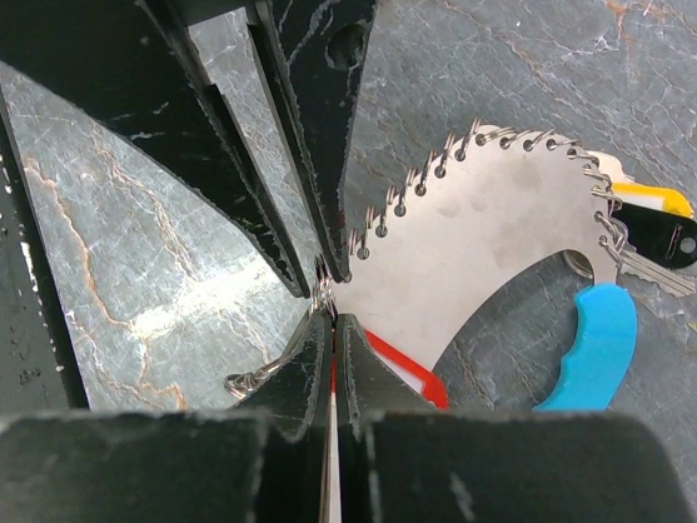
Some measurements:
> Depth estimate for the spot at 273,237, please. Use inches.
4.8
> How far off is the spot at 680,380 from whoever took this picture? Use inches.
7.6
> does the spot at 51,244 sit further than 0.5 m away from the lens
nope
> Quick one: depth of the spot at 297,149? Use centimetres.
10.9
